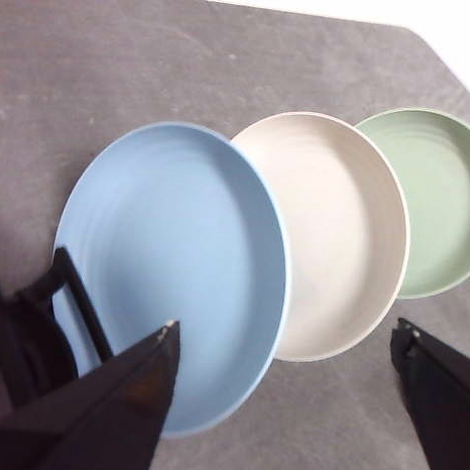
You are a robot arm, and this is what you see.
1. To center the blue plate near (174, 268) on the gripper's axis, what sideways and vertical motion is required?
left by 8.2 cm, then down by 6.2 cm
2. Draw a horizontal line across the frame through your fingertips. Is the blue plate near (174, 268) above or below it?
above
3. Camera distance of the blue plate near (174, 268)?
33.2 cm
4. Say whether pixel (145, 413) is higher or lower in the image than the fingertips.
lower
